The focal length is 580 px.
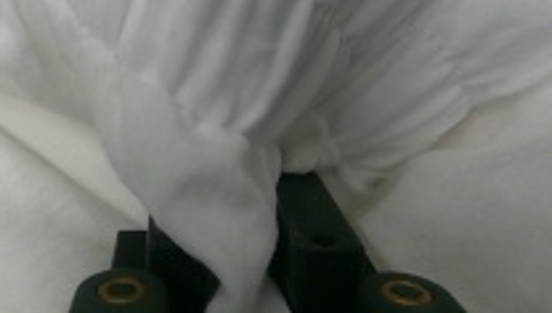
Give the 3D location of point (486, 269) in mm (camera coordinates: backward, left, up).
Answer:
(-107, -36, -20)

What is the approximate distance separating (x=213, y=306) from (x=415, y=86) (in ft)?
0.177

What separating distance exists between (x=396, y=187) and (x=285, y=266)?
4.0 centimetres

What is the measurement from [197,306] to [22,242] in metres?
0.041

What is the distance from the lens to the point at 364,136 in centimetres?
10.6

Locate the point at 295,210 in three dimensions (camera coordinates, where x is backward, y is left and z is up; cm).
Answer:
(-8.6, -0.3, -0.8)

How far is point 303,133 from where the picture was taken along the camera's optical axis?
9.9cm

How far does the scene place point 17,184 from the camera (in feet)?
0.342

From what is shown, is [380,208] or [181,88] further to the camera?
[380,208]

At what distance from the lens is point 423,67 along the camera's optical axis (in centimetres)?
10.6

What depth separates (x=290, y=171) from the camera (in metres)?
0.099

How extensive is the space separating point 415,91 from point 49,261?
2.81 inches

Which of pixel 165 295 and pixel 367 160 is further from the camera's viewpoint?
pixel 367 160

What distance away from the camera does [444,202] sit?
0.360 feet

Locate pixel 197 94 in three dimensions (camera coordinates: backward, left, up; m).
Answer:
(-0.082, 0.011, 0.009)

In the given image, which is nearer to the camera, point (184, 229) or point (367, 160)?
point (184, 229)

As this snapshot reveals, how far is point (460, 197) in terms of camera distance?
4.32 inches

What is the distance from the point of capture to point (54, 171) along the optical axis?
0.355 feet

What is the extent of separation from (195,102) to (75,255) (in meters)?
0.039

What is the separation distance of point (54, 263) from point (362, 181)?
0.059 m

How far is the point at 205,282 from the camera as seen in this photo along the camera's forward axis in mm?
79
